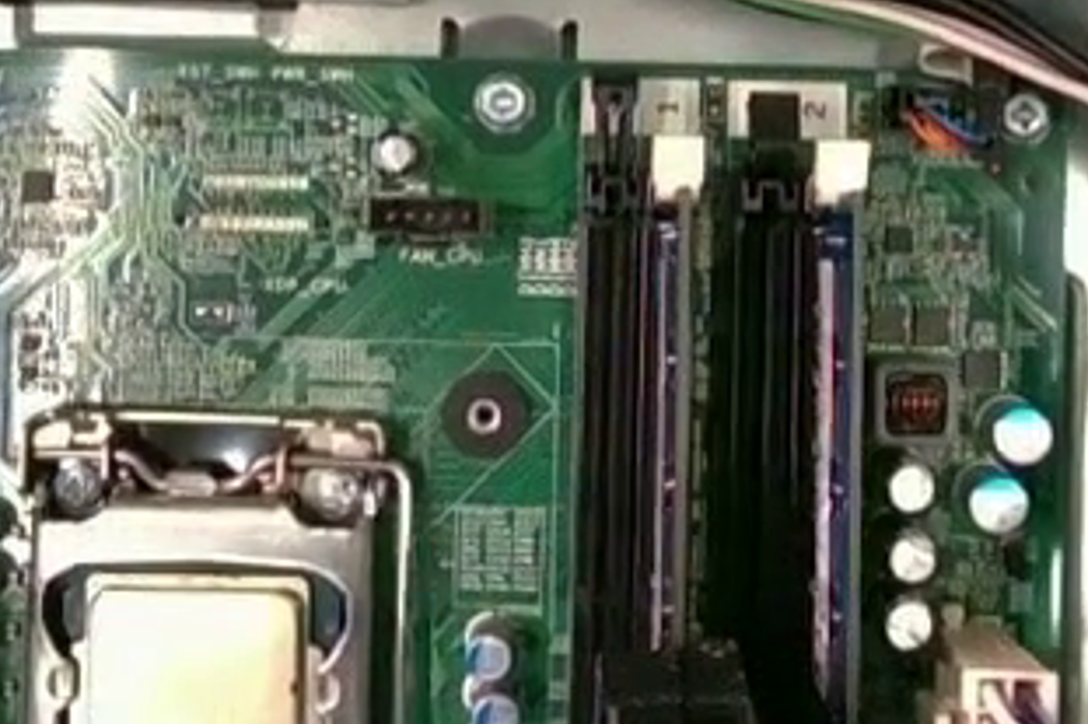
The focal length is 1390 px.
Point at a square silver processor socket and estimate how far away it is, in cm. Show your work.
Pixel: (190, 711)
Edge pixels: (75, 699), (313, 699)
Size in pixels = 313 − 75 = 238 px
Actual size ≈ 3.2 cm
Distance = focal length × actual size ÷ size in pixels = 1390 × 3.2 ÷ 238 = 18.7 cm
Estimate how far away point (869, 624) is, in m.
0.179
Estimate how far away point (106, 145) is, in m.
0.192
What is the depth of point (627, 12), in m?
0.199
